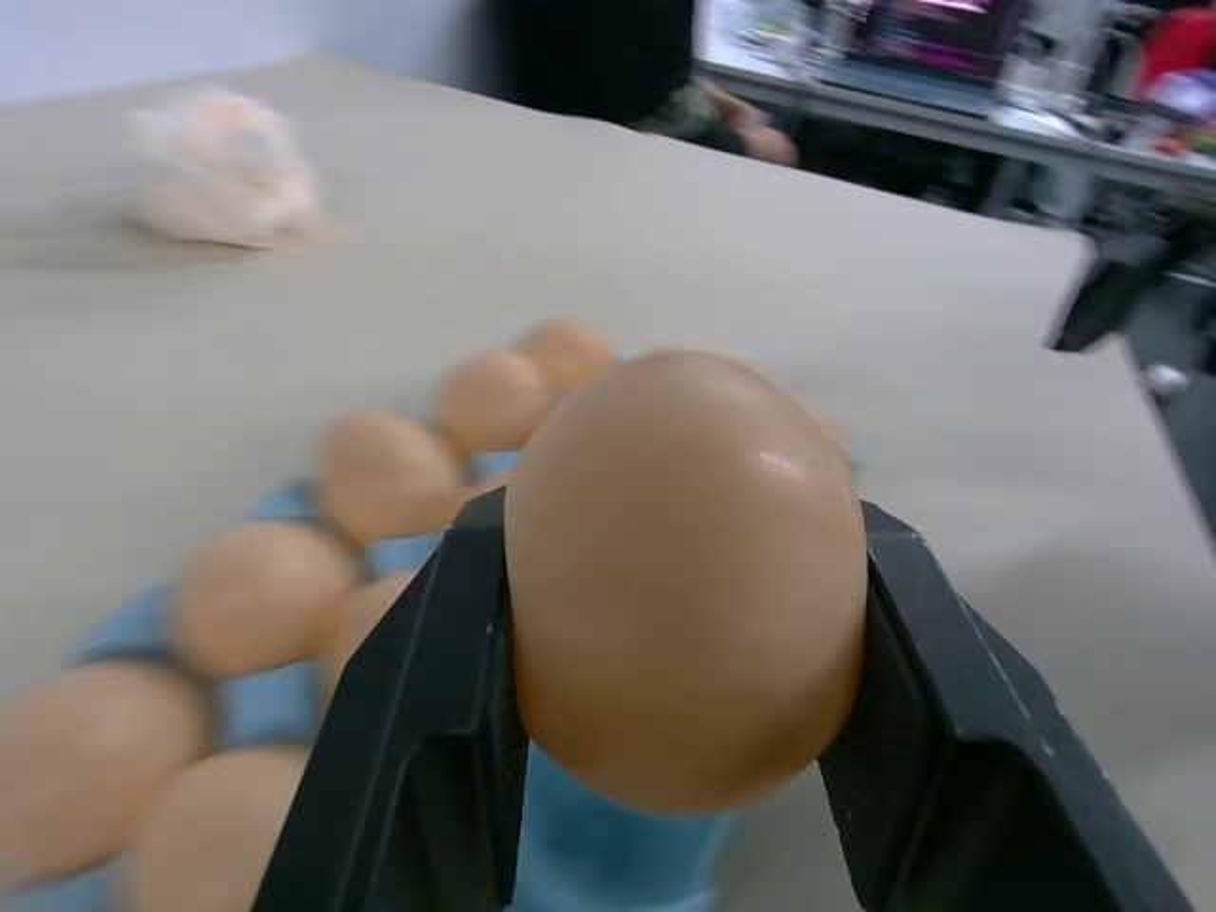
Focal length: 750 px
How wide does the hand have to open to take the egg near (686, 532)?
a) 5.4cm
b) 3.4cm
b)
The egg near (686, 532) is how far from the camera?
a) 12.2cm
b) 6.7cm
b)
